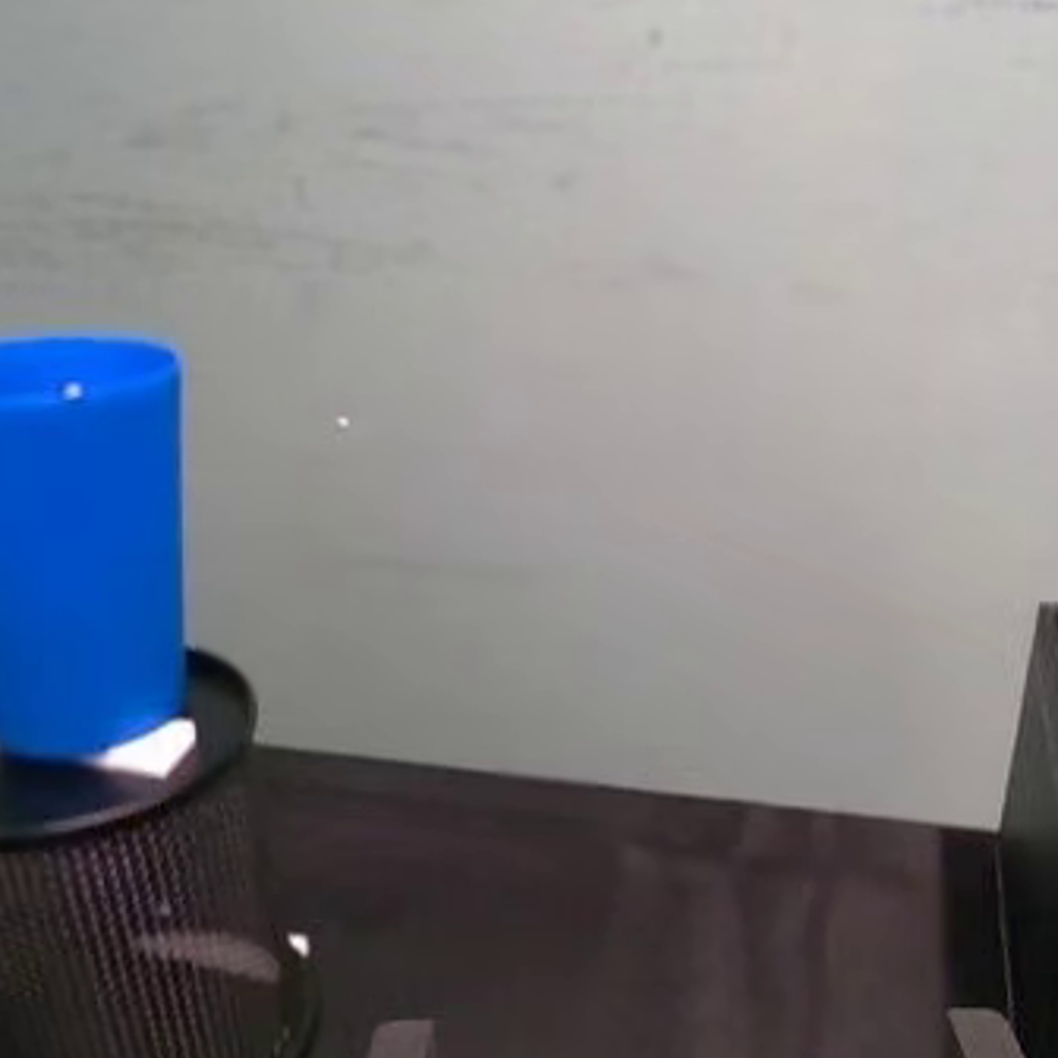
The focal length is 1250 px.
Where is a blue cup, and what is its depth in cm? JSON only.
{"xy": [26, 455], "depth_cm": 23.3}
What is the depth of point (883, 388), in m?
0.668
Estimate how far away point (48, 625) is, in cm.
25.2
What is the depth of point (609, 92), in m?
0.628
